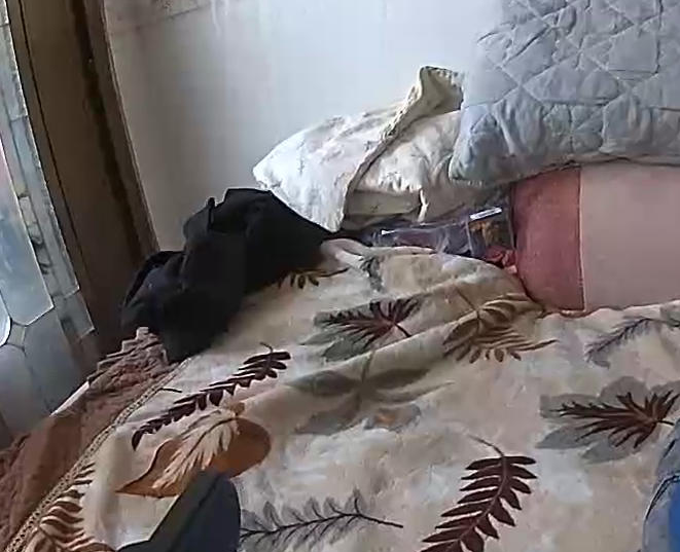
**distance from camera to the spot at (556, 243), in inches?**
The camera is 31.2 in from the spot at (556, 243).

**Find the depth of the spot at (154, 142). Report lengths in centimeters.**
Looks like 138.6 cm.

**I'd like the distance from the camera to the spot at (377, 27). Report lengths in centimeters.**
Estimated at 107.9 cm.

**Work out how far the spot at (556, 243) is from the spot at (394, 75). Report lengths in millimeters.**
Roughly 483 mm.

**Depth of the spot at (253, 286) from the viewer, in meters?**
0.917 m.

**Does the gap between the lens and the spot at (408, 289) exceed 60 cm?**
yes

